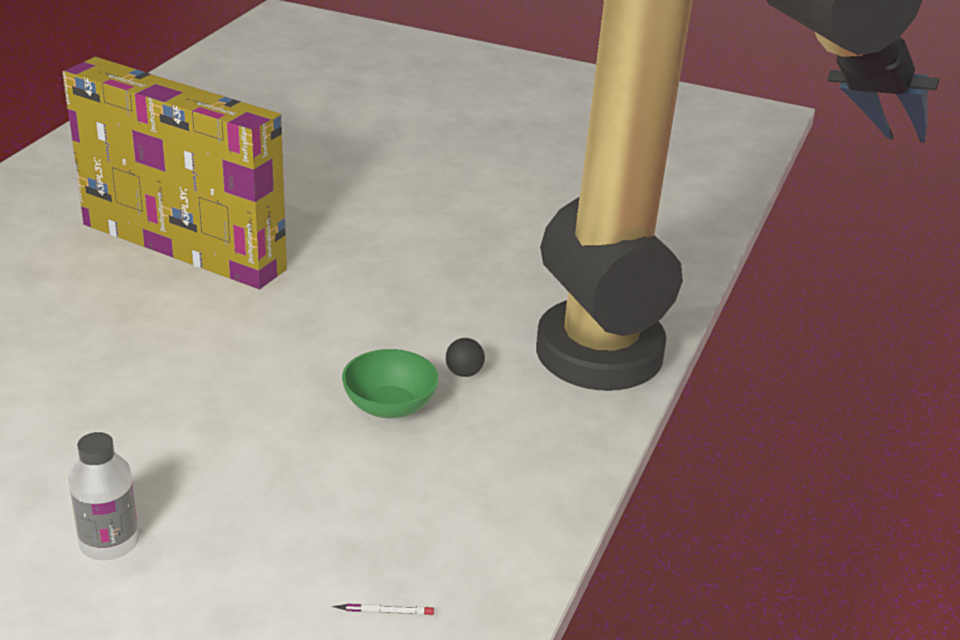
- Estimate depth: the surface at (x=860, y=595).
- 2.34 metres
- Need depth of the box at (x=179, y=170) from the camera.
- 1.53 metres
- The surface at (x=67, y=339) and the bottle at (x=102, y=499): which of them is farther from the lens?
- the surface at (x=67, y=339)
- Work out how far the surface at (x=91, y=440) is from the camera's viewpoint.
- 1.14 metres
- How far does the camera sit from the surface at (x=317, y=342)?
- 1.48 metres
